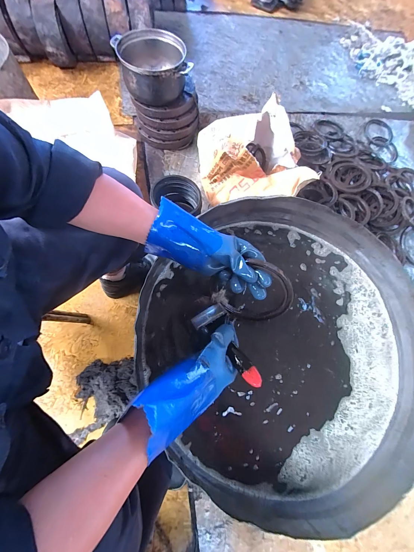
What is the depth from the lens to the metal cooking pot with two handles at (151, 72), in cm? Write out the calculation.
Edges: (120, 64), (193, 64)
True span parallel to the image plane ≈ 25.1 cm
Span in the image = 193 - 120 = 73 px
Focal length ≈ 230 px
Depth = focal length · true span / span in the image = 230 · 25.1 / 73 = 79.1 cm
